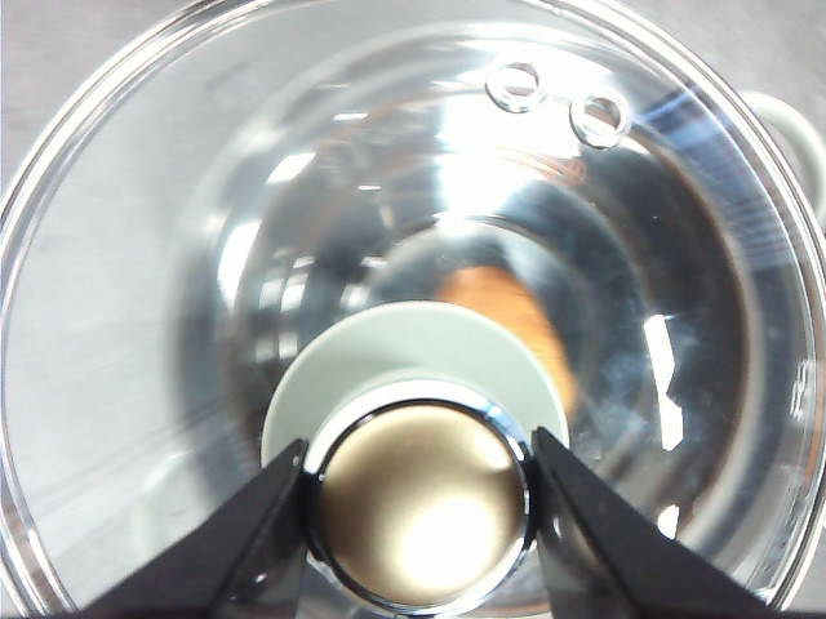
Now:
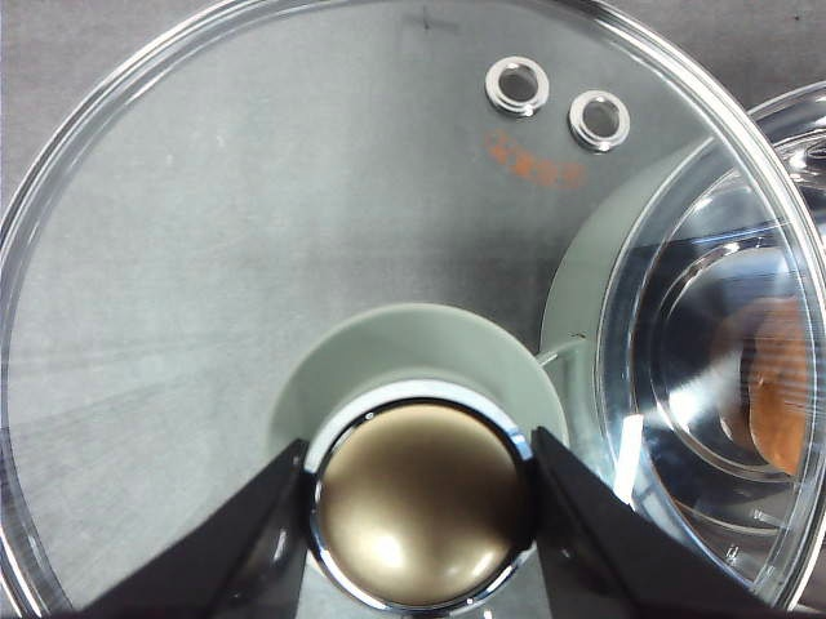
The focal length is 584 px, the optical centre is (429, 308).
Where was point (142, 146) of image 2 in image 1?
out of view
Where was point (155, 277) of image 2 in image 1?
out of view
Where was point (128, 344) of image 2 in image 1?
out of view
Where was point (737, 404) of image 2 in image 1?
hidden
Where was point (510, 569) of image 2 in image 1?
moved
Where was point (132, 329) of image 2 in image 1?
out of view
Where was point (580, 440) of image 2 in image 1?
hidden
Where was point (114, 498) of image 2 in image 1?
out of view
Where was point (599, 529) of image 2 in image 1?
on the gripper
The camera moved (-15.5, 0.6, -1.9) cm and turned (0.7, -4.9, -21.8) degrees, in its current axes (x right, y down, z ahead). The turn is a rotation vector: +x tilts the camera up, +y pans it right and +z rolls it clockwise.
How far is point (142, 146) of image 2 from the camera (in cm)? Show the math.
Same point in image 1: out of view, so can't triangulate
Depth by eye ≈ 39.9 cm
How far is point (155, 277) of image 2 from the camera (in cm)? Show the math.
Same point in image 1: out of view, so can't triangulate
Depth by eye ≈ 39.5 cm
